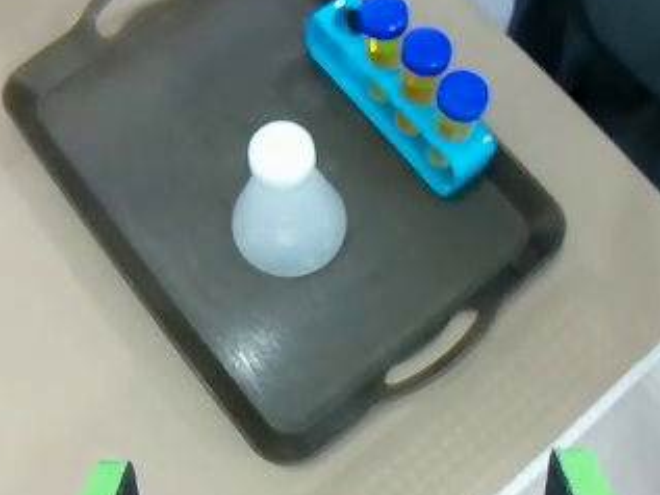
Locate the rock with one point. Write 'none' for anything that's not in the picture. none
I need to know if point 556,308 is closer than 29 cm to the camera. No
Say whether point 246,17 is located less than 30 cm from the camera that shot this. No
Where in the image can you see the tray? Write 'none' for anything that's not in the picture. 144,129
